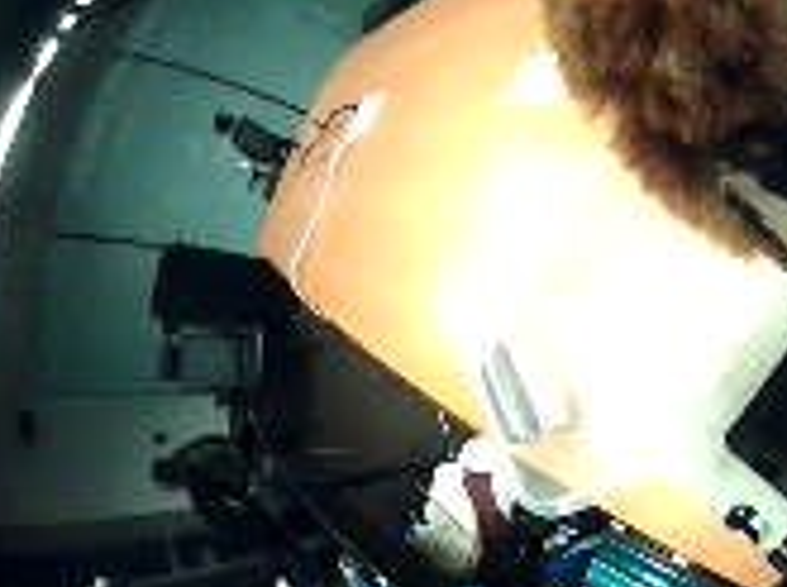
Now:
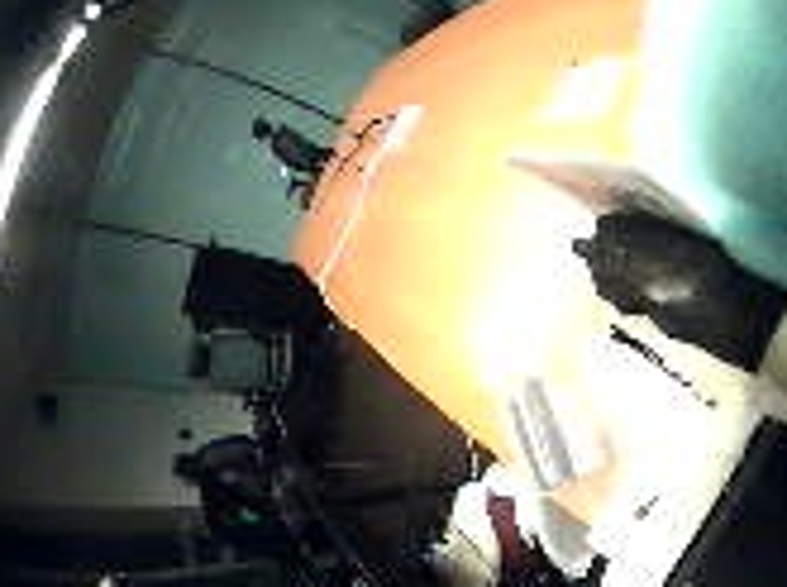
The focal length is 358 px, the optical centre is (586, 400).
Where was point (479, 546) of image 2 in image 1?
[459, 521]
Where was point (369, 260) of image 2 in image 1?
[336, 247]
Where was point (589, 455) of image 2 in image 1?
[554, 415]
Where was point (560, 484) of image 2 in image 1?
[529, 441]
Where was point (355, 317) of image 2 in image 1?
[324, 304]
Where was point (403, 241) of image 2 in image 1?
[370, 225]
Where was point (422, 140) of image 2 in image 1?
[385, 127]
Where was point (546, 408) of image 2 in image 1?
[513, 371]
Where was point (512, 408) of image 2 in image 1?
[482, 375]
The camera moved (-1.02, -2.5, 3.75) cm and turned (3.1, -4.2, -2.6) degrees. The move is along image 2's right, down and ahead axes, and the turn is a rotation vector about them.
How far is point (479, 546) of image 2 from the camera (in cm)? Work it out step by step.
Same point in image 1: (459, 521)
Lens distortion: too large to triangulate
Depth by eye: about 114.6 cm
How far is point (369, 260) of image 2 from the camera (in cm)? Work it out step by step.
Same point in image 1: (336, 247)
Lens distortion: too large to triangulate
Depth by eye: about 92.7 cm
